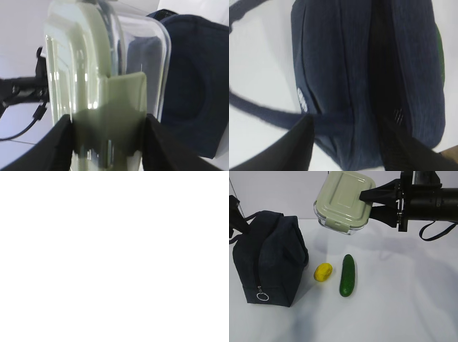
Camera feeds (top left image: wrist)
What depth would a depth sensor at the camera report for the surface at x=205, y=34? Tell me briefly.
35.3 cm, roughly.
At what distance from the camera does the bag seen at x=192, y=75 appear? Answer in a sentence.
I'd say 32.9 cm.
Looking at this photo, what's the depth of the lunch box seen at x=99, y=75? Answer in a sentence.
The lunch box seen at x=99, y=75 sits about 8.1 cm away.
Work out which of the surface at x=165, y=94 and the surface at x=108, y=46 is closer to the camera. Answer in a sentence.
I'd say the surface at x=108, y=46.
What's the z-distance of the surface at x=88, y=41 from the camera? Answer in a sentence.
It's 8.5 cm away.
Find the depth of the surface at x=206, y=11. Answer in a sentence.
The surface at x=206, y=11 sits about 51.4 cm away.
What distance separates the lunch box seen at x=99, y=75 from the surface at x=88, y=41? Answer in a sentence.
I'd say 1.6 cm.
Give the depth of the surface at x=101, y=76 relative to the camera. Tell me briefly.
Depth: 8.0 cm.
